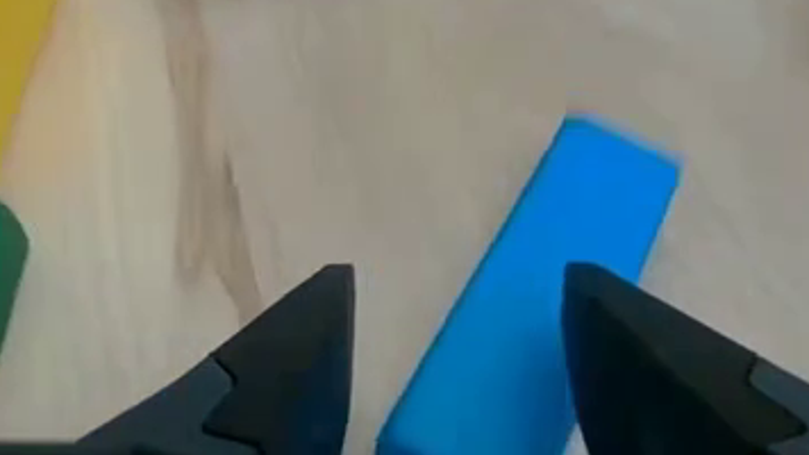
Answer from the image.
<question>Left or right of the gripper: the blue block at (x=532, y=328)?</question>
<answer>right</answer>
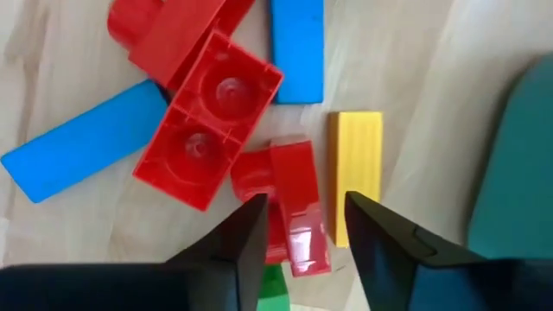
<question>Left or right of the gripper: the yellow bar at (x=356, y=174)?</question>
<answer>right</answer>
